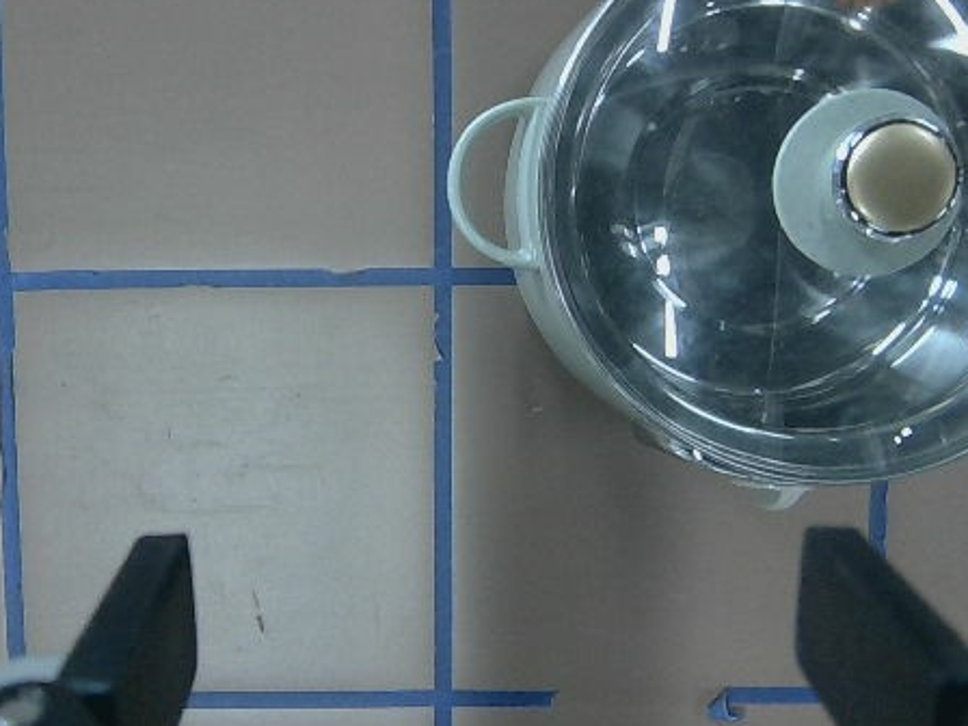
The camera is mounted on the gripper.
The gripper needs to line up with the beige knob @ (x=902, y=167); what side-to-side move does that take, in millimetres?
146 mm to the right, roughly.
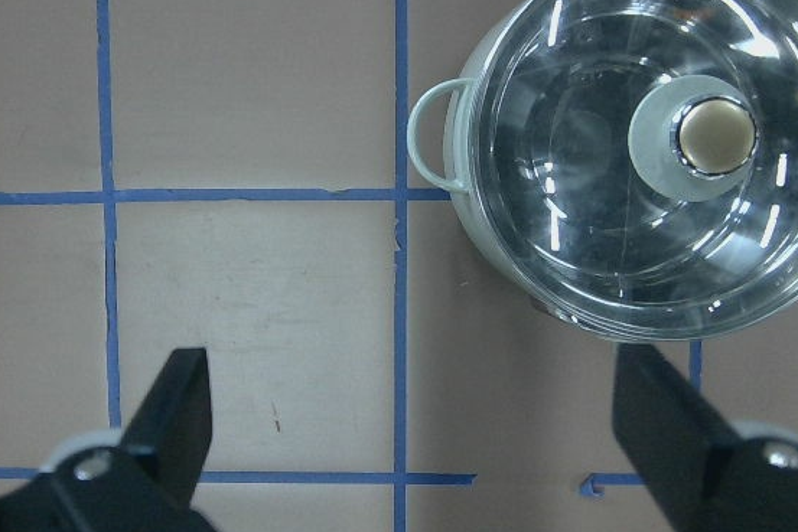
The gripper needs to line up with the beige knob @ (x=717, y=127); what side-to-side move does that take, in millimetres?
161 mm to the right, roughly.
